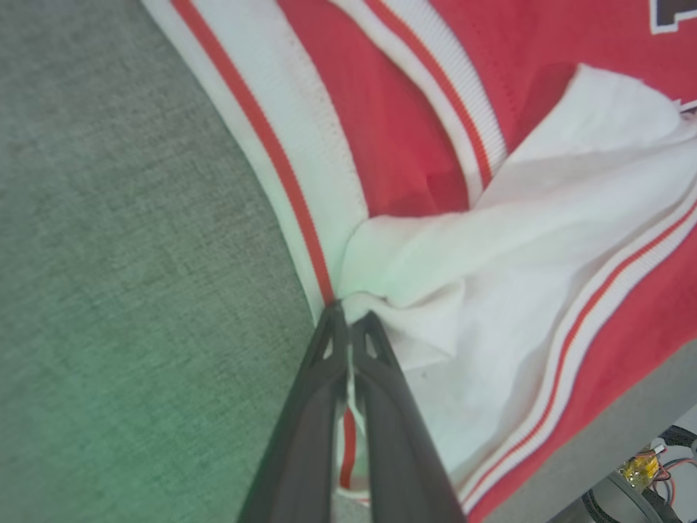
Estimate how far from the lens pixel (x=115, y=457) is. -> ~3.5 inches.
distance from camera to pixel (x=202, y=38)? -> ~2.7 inches.
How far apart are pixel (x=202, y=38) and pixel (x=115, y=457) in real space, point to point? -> ~3.9 inches.
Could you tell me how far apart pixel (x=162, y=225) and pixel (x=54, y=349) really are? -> ~1.4 inches.
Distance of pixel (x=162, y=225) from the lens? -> ~3.0 inches.
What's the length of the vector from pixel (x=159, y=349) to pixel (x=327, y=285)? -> ~1.6 inches.
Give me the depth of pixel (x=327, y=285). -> ~3.6 inches.
